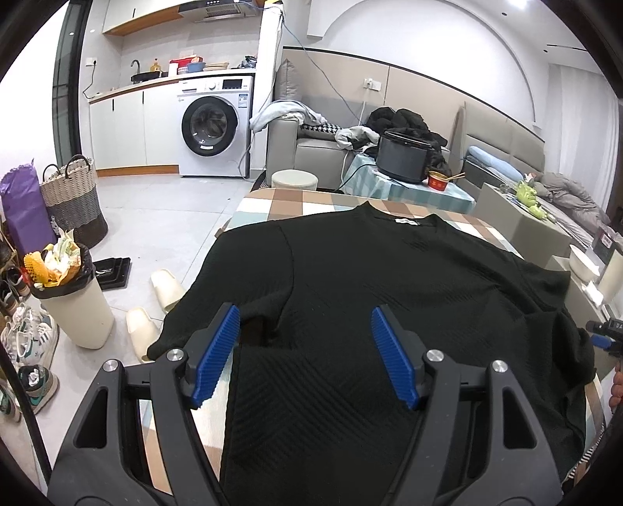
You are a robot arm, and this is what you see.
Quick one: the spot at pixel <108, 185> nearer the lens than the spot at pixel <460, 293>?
Nope.
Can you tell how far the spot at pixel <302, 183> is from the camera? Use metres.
Roughly 1.41m.
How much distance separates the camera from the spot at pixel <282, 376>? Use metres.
Depth: 0.19m.
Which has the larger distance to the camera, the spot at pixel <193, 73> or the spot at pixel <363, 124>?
The spot at pixel <363, 124> is deeper.
